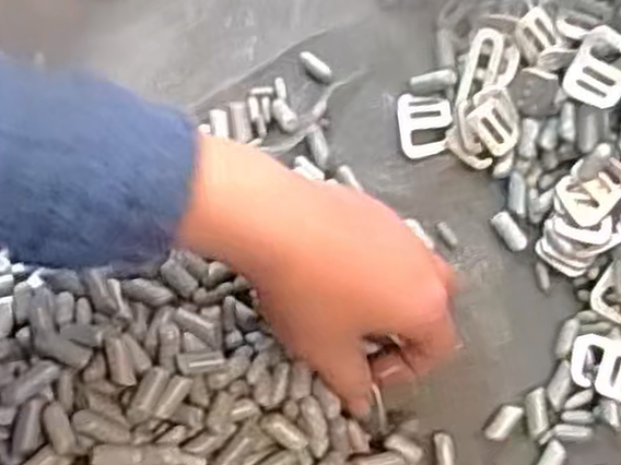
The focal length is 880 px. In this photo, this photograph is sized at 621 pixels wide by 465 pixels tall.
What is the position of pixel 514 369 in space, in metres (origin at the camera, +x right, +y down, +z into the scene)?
(0.097, 0.065, 0.414)

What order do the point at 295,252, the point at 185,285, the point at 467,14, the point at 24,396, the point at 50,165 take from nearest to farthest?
the point at 50,165 → the point at 295,252 → the point at 24,396 → the point at 185,285 → the point at 467,14

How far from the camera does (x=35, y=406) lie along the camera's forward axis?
1.135 ft

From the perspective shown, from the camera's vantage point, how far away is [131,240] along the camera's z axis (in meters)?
0.289

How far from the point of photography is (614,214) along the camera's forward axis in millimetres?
410

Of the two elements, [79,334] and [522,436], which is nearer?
[79,334]

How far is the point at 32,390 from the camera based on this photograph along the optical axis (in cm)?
34.7

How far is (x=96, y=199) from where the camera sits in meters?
0.275

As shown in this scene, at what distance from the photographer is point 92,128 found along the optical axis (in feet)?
0.898

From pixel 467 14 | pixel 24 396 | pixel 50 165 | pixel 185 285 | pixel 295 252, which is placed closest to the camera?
pixel 50 165

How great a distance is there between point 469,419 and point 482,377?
0.069ft

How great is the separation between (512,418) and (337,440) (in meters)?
0.085

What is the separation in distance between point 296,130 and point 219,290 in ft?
0.297

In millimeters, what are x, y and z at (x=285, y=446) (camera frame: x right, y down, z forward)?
(-11, 92, 376)

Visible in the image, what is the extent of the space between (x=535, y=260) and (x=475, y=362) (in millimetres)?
58

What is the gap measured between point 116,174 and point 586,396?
0.828ft

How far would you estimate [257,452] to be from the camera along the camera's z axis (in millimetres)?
374

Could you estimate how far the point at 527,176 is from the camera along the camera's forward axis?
426mm

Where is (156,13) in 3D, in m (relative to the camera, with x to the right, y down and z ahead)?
(-0.078, -0.112, 0.449)

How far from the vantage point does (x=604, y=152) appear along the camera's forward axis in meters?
0.400

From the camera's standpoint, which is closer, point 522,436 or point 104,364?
point 104,364

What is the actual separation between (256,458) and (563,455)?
0.143 meters

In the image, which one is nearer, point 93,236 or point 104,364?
point 93,236
